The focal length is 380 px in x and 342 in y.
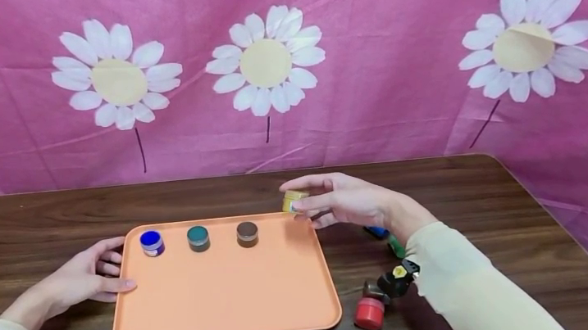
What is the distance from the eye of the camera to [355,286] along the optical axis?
0.546 m

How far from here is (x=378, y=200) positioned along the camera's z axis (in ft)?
1.619

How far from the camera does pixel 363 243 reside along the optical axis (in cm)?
61.6

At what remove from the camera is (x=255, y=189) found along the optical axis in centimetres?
69.3

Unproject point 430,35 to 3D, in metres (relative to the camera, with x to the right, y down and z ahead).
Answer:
(0.199, -0.212, 0.623)

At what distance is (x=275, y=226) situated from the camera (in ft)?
2.009

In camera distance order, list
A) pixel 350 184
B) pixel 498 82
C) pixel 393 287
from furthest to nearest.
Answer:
pixel 498 82
pixel 350 184
pixel 393 287

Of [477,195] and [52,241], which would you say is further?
[477,195]

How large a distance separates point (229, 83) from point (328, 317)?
0.415 meters

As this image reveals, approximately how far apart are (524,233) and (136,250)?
1.988ft

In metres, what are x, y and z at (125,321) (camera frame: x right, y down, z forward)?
(-0.222, 0.230, 0.459)

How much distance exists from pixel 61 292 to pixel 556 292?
2.158 ft

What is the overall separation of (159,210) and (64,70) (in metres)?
0.286

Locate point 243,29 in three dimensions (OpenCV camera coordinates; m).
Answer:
(-0.074, -0.215, 0.555)

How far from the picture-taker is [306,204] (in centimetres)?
52.0

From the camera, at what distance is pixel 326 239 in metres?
0.619

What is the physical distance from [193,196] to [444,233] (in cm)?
40.9

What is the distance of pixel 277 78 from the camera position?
0.621 meters

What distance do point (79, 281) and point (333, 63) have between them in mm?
503

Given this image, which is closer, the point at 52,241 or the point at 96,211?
the point at 52,241

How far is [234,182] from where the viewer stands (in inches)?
27.76

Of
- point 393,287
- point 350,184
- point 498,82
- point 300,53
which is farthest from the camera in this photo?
point 498,82

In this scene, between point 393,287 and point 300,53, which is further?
point 300,53
